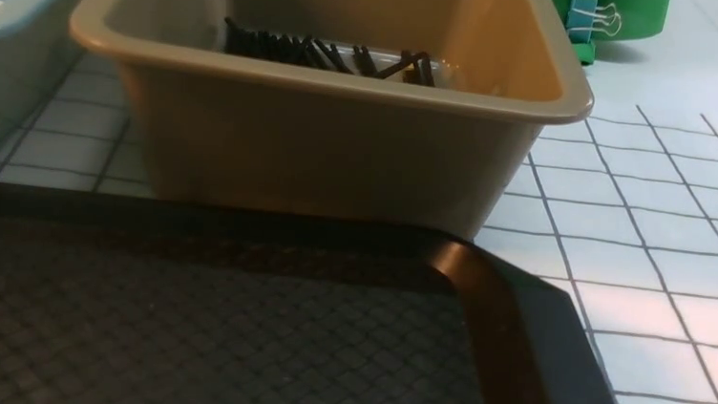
The image puts the tray seen at column 510, row 359 at a depth of 33.6 centimetres.
Along the camera's viewing axis, pixel column 425, row 372 is 33.7 centimetres out.
Pixel column 25, row 116 sits 47.4 centimetres from the camera.
For pixel column 517, row 394 versus pixel column 529, row 89, closer to the camera is pixel column 517, row 394.
Pixel column 390, row 171 appears at a camera distance of 40.5 centimetres.
The direct distance between pixel column 517, row 394 and the tray seen at column 510, row 359 works out to 1.9 centimetres.
From the viewpoint of this photo, pixel column 660, row 342 is 39.3 centimetres away.
